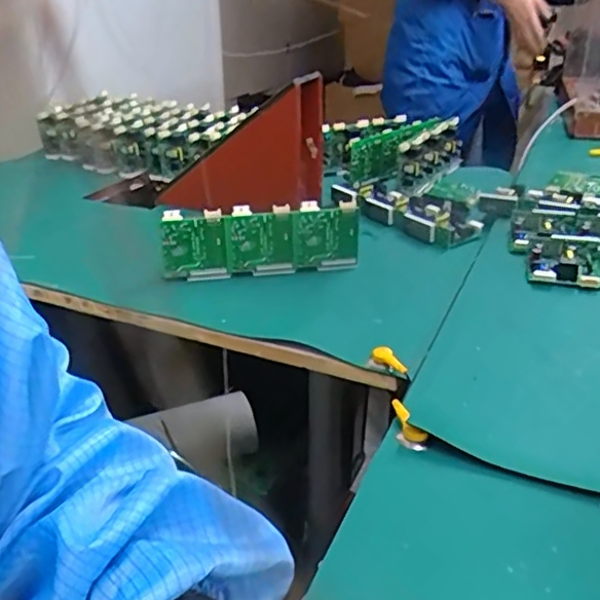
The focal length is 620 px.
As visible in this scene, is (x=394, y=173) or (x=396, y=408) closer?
(x=396, y=408)

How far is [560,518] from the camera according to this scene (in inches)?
13.61

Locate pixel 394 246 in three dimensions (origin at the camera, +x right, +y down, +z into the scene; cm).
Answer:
(11.4, -6.5, 74.8)

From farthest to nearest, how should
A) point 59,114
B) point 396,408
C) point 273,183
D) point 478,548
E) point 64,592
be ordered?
point 59,114
point 273,183
point 396,408
point 478,548
point 64,592

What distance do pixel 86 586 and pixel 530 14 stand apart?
60.16 inches

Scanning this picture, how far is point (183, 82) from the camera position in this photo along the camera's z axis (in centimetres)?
161.6

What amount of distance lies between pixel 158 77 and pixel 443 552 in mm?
1545

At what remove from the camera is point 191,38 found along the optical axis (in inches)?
63.46

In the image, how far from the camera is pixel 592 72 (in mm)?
1160

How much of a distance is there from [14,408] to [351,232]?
45.9 cm

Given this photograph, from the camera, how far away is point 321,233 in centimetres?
66.8

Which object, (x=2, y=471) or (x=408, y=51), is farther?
(x=408, y=51)

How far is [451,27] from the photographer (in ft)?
4.959

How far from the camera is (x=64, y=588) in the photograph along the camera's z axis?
0.826ft

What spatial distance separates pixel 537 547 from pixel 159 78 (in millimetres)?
1557

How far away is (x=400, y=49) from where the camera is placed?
1.573 metres

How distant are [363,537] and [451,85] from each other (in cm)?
148.1

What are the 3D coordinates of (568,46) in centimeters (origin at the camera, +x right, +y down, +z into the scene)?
(62.8, -59.2, 145.0)

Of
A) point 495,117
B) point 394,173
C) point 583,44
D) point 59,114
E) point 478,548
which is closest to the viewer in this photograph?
point 478,548

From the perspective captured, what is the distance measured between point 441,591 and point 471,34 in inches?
59.76

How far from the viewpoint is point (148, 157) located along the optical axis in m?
0.961

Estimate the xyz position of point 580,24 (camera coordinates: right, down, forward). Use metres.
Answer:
(0.655, -0.643, 1.444)

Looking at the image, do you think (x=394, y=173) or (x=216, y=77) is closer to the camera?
(x=394, y=173)
